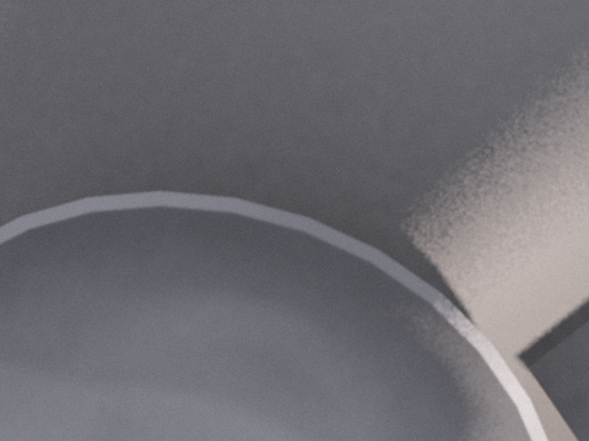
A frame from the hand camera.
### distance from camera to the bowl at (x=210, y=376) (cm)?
~14.8 centimeters

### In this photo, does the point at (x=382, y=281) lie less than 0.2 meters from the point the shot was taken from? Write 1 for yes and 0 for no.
1

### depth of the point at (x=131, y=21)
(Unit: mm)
~133 millimeters

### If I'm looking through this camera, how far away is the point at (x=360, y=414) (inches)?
~5.7 inches

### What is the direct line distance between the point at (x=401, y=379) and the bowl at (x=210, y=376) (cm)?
~5.6 centimeters

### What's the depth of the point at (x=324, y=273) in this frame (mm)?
~119 millimeters

